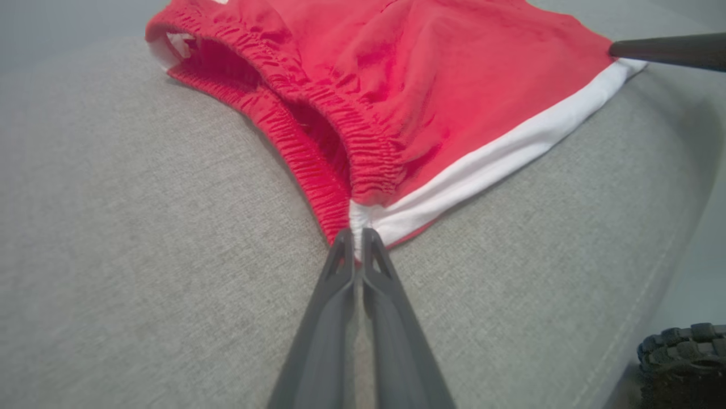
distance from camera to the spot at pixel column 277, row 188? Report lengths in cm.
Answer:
13
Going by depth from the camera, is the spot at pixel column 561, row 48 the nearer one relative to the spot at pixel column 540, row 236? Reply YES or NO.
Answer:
NO
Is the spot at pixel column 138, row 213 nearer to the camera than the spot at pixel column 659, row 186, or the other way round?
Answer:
spot at pixel column 138, row 213
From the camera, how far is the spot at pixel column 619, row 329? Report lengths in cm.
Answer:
11
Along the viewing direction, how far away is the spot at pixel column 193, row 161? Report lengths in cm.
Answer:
13
